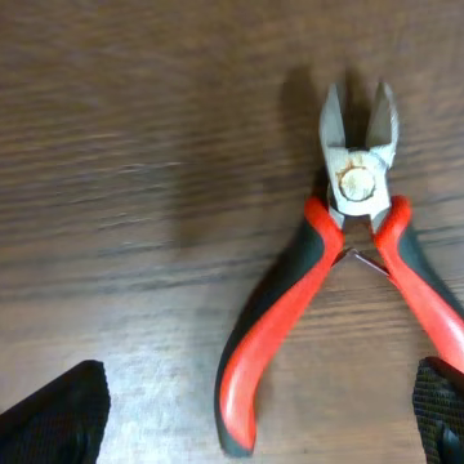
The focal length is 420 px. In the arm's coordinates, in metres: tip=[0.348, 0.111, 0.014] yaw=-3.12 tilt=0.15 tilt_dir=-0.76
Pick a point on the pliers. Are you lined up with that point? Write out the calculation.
Pliers: pixel (358, 197)
Where the gripper would land: (265, 345)
Error right in the picture ≈ 0.021 m
Error up in the picture ≈ 0.040 m
Picture right, in the arm's axes = (cos(yaw), sin(yaw)) = (cos(-3.12), sin(-3.12)) = (-1.000, -0.022)
Picture up, in the arm's axes = (-sin(yaw), cos(yaw)) = (0.022, -1.000)
Move = error right × picture right + error up × picture up = 0.021 × (-1.000, -0.022) + 0.040 × (0.022, -1.000) = (-0.020, -0.040) m
Target = tip + move = (0.348, 0.111) + (-0.020, -0.040) = (0.328, 0.071) m
Distance to move = √((-0.020)² + (-0.040)²) = 0.045 m
Lined up (within 0.02 m)? 0.045 ≥ 0.02, so no
